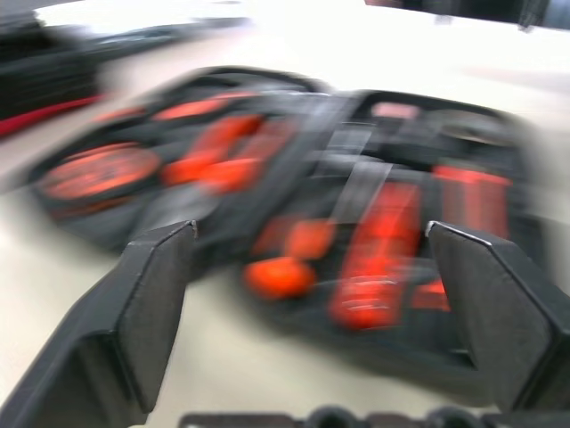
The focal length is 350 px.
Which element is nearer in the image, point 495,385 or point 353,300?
point 495,385

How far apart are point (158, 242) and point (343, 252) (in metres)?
0.112

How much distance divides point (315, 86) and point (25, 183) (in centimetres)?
24.6

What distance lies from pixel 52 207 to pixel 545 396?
0.723 ft

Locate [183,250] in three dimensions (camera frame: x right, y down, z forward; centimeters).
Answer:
(-2.7, 0.9, 9.2)

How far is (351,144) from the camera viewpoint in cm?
25.3

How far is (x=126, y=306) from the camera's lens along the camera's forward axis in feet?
0.203

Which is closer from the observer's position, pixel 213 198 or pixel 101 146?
pixel 213 198

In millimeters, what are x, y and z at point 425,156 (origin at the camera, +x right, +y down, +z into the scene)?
(98, -42, 245)

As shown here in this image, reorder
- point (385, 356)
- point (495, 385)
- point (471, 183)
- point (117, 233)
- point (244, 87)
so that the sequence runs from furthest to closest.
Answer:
point (244, 87), point (471, 183), point (117, 233), point (385, 356), point (495, 385)

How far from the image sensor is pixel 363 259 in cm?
16.7

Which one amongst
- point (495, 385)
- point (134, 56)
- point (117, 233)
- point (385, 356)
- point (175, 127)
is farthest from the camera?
point (134, 56)

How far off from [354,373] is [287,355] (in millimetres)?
28

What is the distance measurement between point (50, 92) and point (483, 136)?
36.1 centimetres

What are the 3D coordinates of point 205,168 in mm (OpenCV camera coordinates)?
(-49, -30, 219)

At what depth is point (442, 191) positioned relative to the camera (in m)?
0.211

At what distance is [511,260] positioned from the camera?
0.235 ft

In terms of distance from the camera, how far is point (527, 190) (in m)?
0.206

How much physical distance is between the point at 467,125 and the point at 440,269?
227 mm

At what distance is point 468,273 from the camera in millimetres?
83

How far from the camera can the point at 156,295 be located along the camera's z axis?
7.3 centimetres

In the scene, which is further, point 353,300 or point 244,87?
point 244,87

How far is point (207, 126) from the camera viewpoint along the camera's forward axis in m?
0.262
